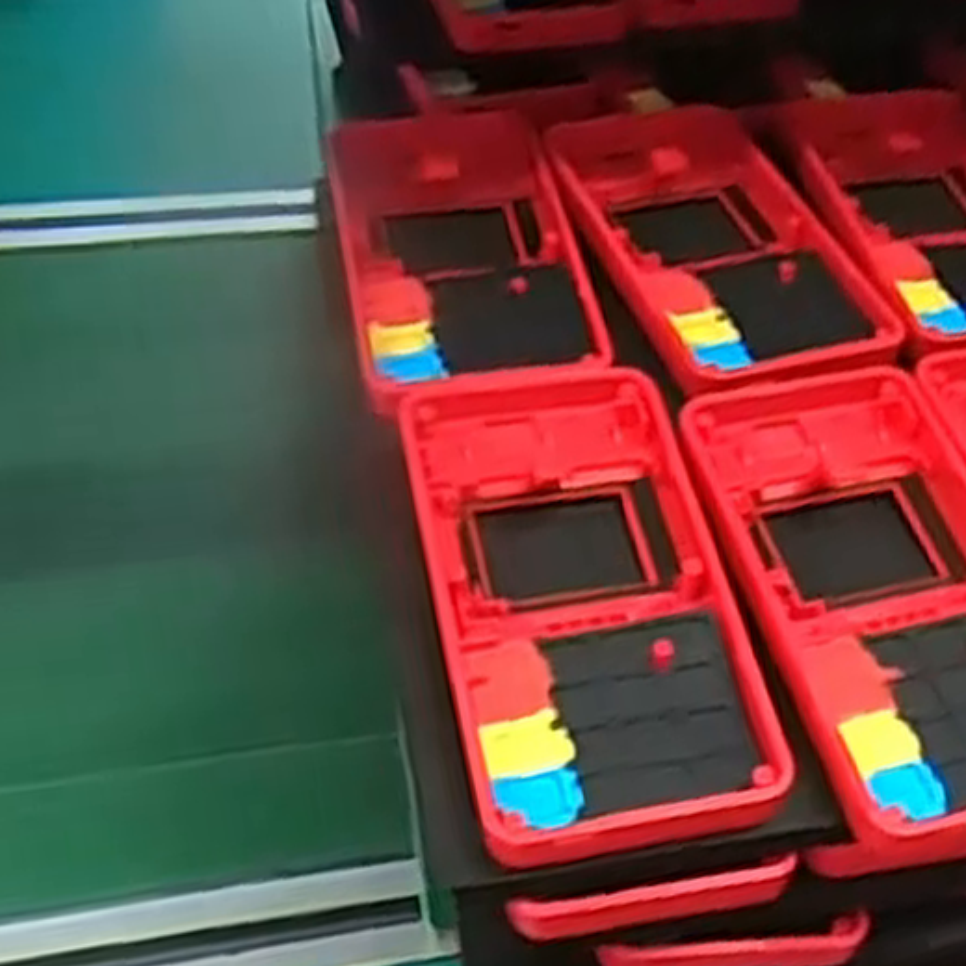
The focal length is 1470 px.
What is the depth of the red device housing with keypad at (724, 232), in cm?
41.3
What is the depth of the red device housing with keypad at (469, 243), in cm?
40.4
